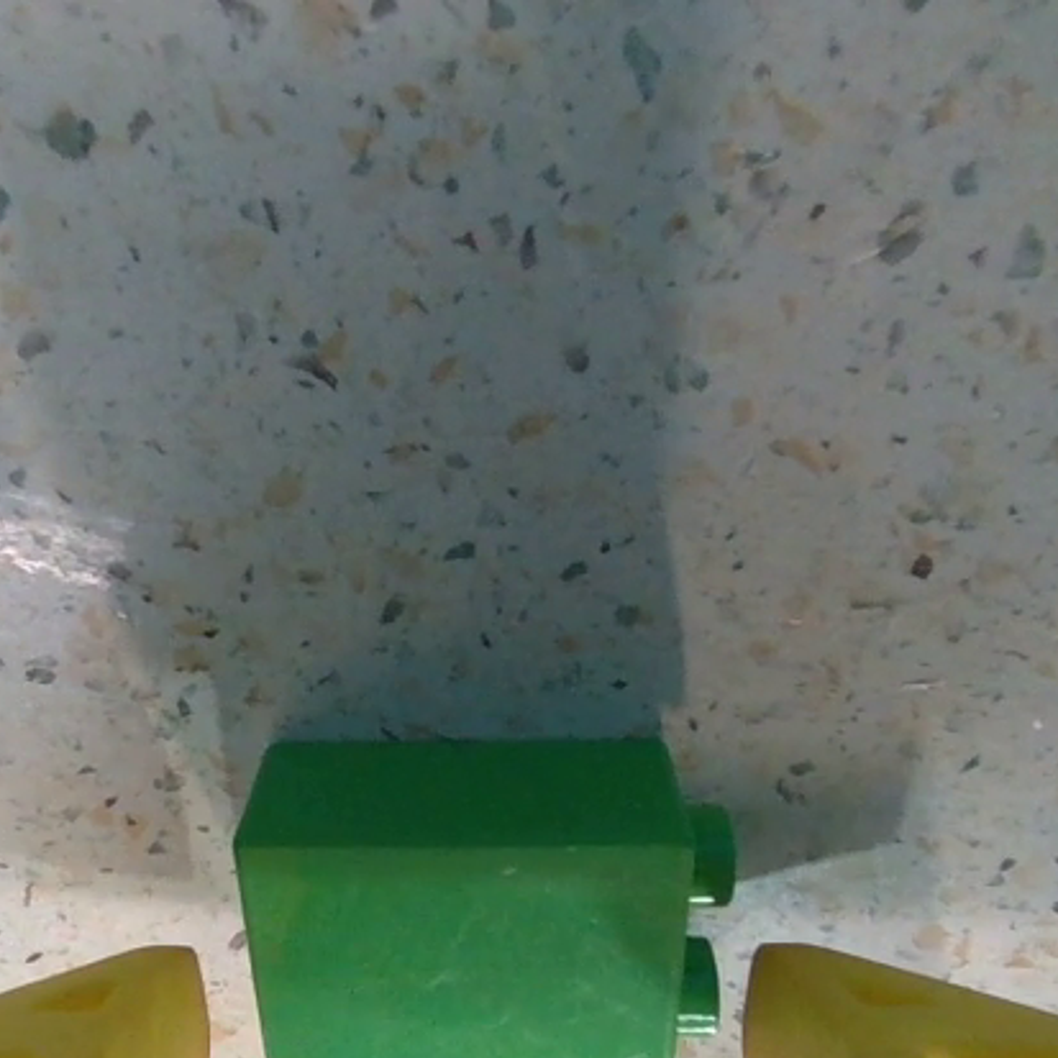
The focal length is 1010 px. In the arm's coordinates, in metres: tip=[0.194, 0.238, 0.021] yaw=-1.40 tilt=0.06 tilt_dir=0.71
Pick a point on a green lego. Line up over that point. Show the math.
Green lego: at (470, 908)
Going straight down, the gripper lands at: (474, 997)
Error right in the image ≈ 0.000 m
Error up in the image ≈ 0.012 m
Image right, in the arm's axes = (cos(yaw), sin(yaw)) = (cos(-1.40), sin(-1.40)) = (0.170, -0.985)
Image up, in the arm's axes = (-sin(yaw), cos(yaw)) = (0.985, 0.170)
Move = error right × image right + error up × image up = 0.000 × (0.170, -0.985) + 0.012 × (0.985, 0.170) = (0.012, 0.002) m
Goal = tip + move = (0.194, 0.238) + (0.012, 0.002) = (0.206, 0.240) m
Distance to move = √(0.012² + 0.002²) = 0.012 m
Lined up before moving (within 0.02 m)? 0.012 < 0.02, so yes
